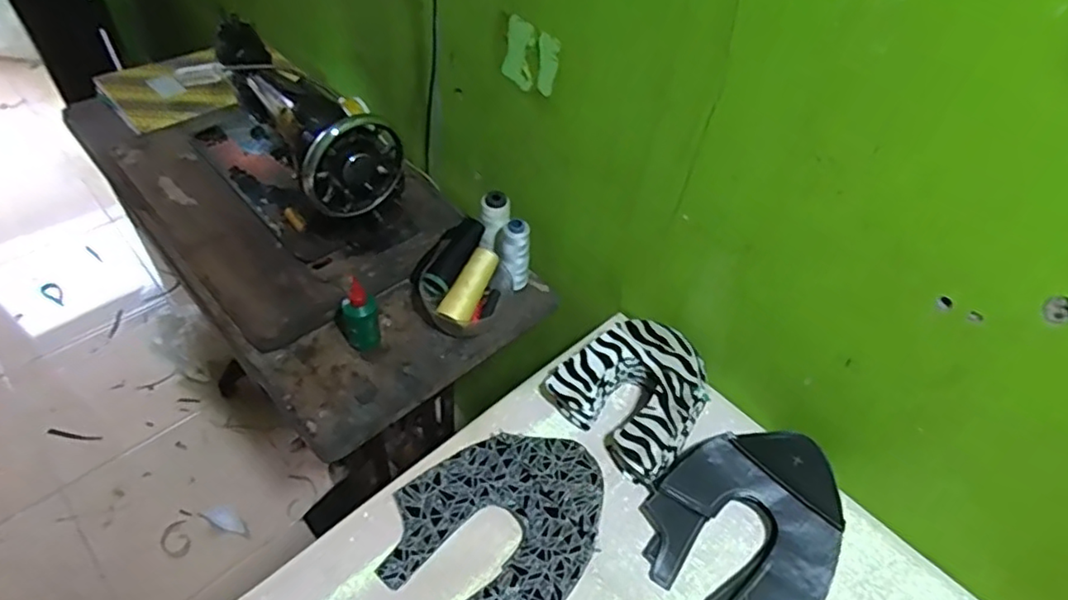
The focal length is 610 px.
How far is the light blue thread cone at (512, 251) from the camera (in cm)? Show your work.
Edge pixels: (513, 218), (513, 291)
True size ≈ 10.1 cm
Apparent size = 291 - 218 = 73 px
Depth = focal length · true size / apparent size = 610 · 10.1 / 73 = 84.4 cm
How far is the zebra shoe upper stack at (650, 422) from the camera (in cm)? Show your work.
Edge pixels: (559, 363), (670, 466)
True size ≈ 18.5 cm
Apparent size = √((670 - 559)² + (466 - 363)²) = 151 px
Depth = focal length · true size / apparent size = 610 · 18.5 / 151 = 74.7 cm
